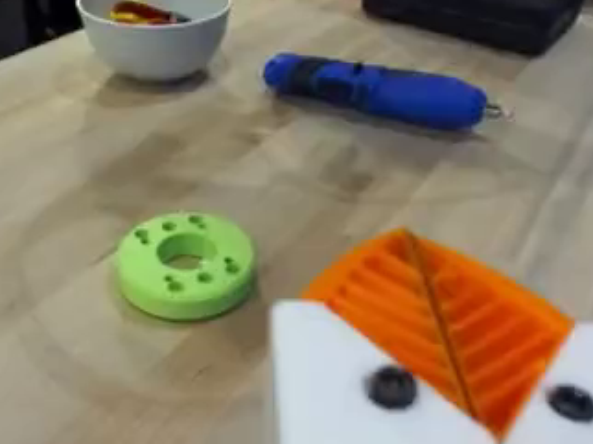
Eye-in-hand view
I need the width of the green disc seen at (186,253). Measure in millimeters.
85 millimeters.

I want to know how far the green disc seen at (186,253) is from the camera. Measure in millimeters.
449 millimeters.

